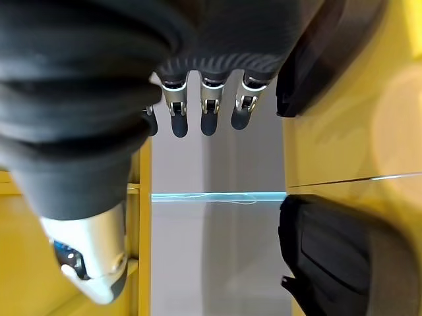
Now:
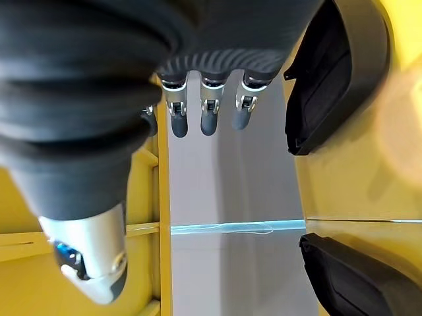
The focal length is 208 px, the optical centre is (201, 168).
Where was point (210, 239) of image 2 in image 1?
[194, 207]
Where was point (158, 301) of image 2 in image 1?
[136, 259]
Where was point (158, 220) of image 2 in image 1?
[138, 182]
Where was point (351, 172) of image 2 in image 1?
[337, 131]
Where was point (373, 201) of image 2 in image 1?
[356, 158]
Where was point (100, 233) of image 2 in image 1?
on the gripper
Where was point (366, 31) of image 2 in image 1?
out of view
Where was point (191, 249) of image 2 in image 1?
[175, 216]
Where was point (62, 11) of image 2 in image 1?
on the gripper
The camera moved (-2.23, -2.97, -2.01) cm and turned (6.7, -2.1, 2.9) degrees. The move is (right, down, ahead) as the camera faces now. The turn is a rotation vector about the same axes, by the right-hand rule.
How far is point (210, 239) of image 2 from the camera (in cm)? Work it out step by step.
Match in image 1: (194, 207)
Lens distortion: small
With the camera's turn undone = (194, 207) rotated by (-6.7, 2.1, -2.9) degrees = (204, 233)
Disparity in x = 204 - 210 = -6 px, too small to triangulate
Depth ≈ 81.8 cm
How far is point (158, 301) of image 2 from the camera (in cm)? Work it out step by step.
Match in image 1: (136, 259)
Lens distortion: small
With the camera's turn undone = (136, 259) rotated by (-6.7, 2.1, -2.9) degrees = (146, 292)
Disparity in x = 146 - 158 = -12 px
Pixels from centre = 146 - 201 = -55 px
Depth = (focal length * move right - pixels from centre * move ahead) / disparity = (208 * (-2.23) - (-55) * (-2.01)) / (-12) = (-463.84 - 110.55) / (-12) = -574.39 / (-12) = 47.9 cm
